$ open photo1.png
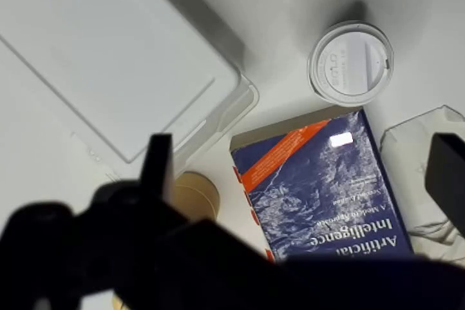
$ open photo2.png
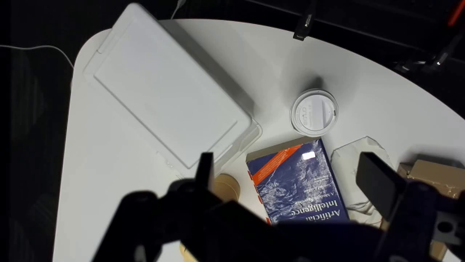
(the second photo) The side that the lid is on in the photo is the right.
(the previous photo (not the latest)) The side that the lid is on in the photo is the right.
